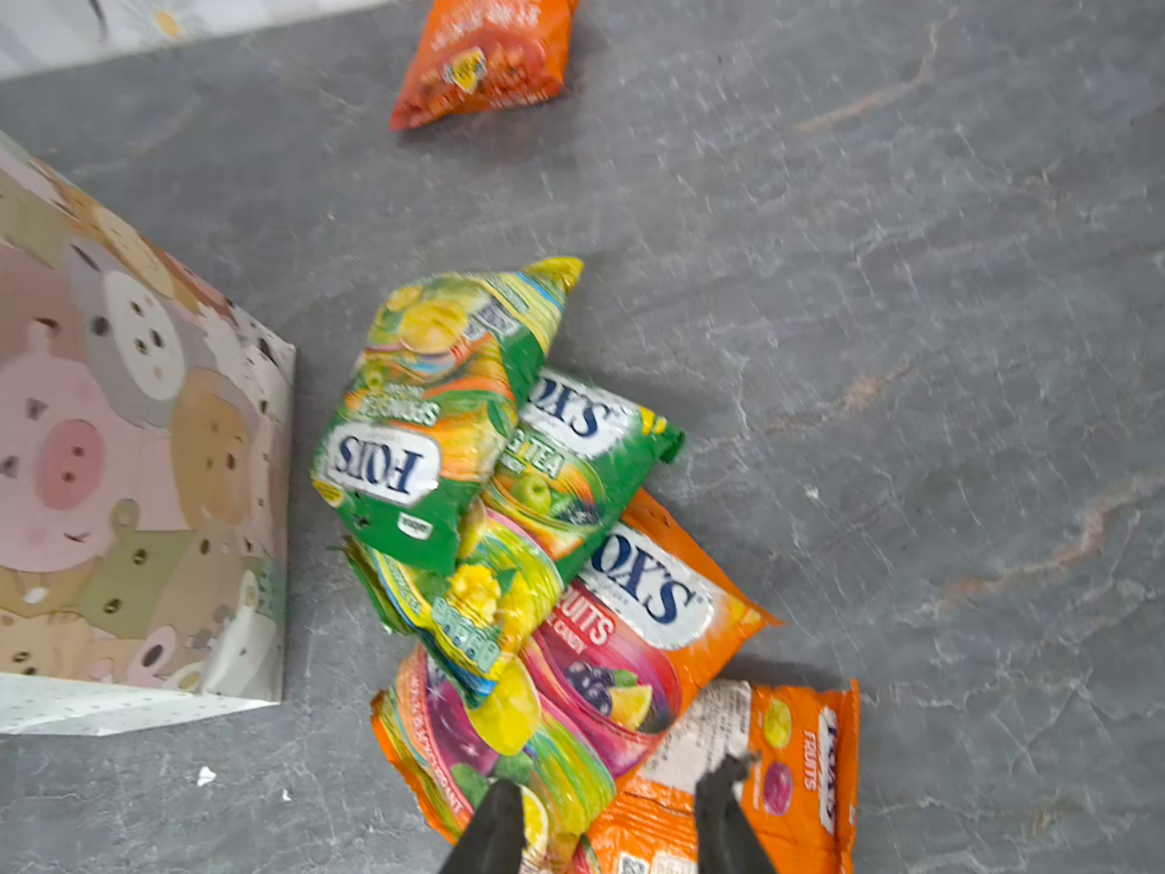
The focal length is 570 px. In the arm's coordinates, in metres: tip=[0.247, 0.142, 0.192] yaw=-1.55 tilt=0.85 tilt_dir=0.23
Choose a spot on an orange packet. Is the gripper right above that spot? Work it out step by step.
Orange packet: at (495, 47)
Spot straight below the gripper: (682, 756)
Gap right in the picture: about -0.100 m
Gap up in the picture: about 0.394 m
Picture right, in the arm's axes = (cos(yaw), sin(yaw)) = (cos(-1.55), sin(-1.55)) = (0.021, -1.000)
Picture up, in the arm's axes = (-sin(yaw), cos(yaw)) = (1.000, 0.021)
Move = gap right * picture right + gap up * picture up = -0.100 * (0.021, -1.000) + 0.394 * (1.000, 0.021) = (0.392, 0.108) m
Goal = tip + move = (0.247, 0.142) + (0.392, 0.108) = (0.639, 0.250) m
Distance to move = sqrt(0.392^2 + 0.108^2) = 0.407 m
Lined up (within 0.02 m)? 0.407 >= 0.02, so no
